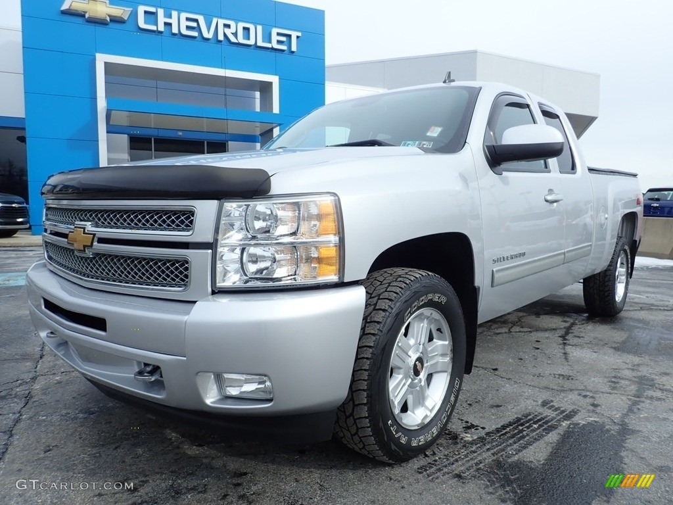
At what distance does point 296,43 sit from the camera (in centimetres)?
1911

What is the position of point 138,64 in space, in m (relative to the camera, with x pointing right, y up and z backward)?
(-6.07, 5.77, -16.67)

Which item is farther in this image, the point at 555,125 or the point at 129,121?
the point at 129,121

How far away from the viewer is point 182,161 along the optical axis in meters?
2.42

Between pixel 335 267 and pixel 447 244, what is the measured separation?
89 centimetres

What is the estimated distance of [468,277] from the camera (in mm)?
2631

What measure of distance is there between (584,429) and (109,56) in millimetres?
17253

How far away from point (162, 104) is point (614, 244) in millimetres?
14869

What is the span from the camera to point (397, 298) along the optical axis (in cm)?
205

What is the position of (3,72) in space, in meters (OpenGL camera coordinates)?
(-10.74, 5.80, -17.55)

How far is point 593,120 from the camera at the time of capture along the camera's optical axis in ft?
118

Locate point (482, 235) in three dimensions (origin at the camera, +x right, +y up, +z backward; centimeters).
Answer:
(71, 8, -265)

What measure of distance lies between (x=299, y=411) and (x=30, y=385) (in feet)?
7.13

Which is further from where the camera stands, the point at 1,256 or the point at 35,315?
the point at 1,256

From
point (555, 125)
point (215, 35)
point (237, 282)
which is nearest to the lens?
point (237, 282)

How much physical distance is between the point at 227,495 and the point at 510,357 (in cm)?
243

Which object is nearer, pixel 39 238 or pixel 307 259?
pixel 307 259

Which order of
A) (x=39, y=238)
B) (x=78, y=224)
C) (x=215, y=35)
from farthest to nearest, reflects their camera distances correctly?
(x=215, y=35) > (x=39, y=238) > (x=78, y=224)

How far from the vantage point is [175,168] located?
1.87 metres

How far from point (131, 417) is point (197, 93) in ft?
59.5

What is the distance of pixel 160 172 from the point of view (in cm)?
191

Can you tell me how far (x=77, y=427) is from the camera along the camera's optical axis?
262 cm

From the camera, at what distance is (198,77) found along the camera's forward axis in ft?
59.3
